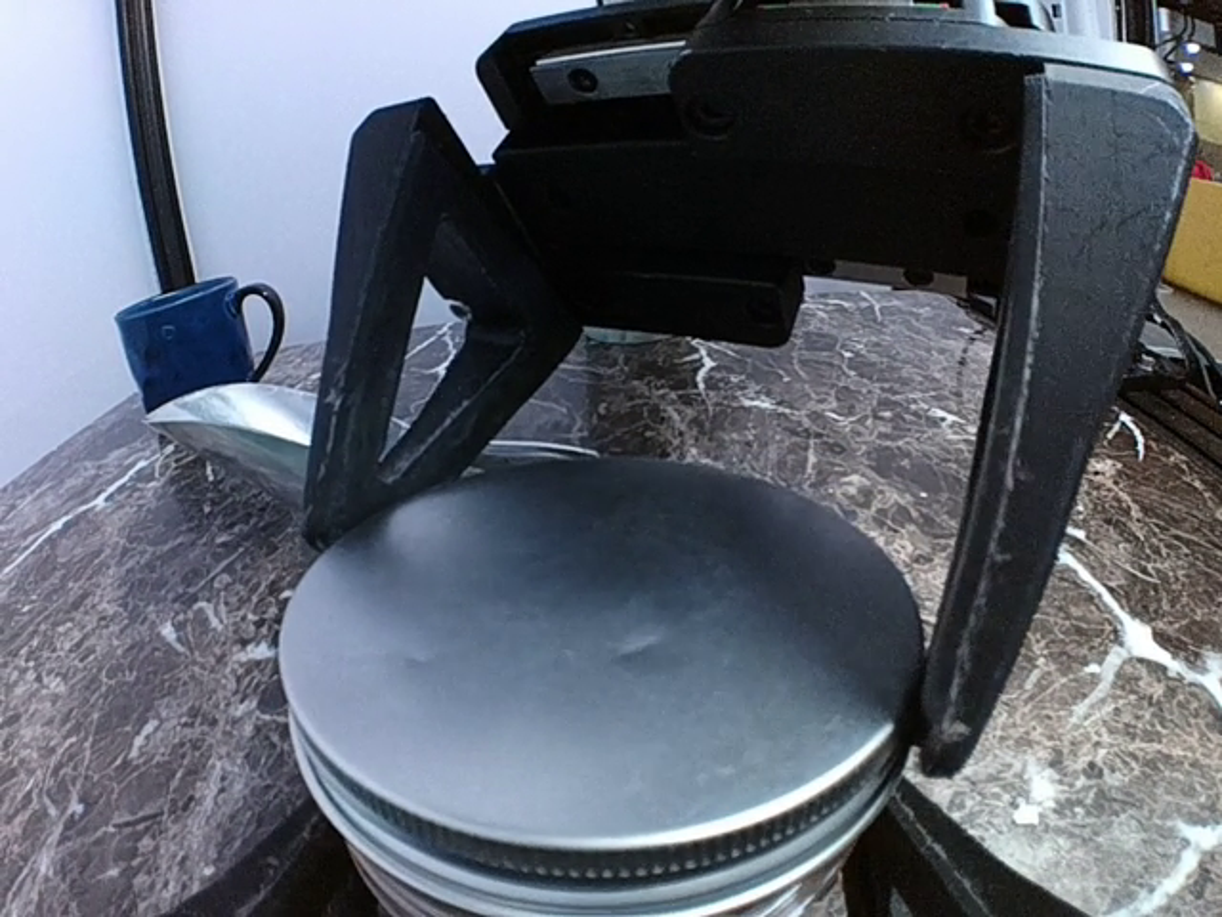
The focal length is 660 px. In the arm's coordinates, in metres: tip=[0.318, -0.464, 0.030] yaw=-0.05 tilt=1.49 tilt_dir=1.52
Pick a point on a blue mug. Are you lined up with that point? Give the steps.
Blue mug: at (184, 335)
Where the gripper would land, going straight down: (612, 808)
Error right in the image ≈ -0.261 m
Error up in the image ≈ 0.289 m
Image right, in the arm's axes = (cos(yaw), sin(yaw)) = (cos(-0.05), sin(-0.05)) = (0.999, -0.050)
Image up, in the arm's axes = (-sin(yaw), cos(yaw)) = (0.050, 0.999)
Move = error right · image right + error up · image up = -0.261 · (0.999, -0.050) + 0.289 · (0.050, 0.999) = (-0.246, 0.302) m
Target = tip + move = (0.318, -0.464) + (-0.246, 0.302) = (0.072, -0.162) m
Length of the move = √((-0.246)² + 0.302²) = 0.390 m
Lined up (within 0.02 m)? 0.390 ≥ 0.02, so no
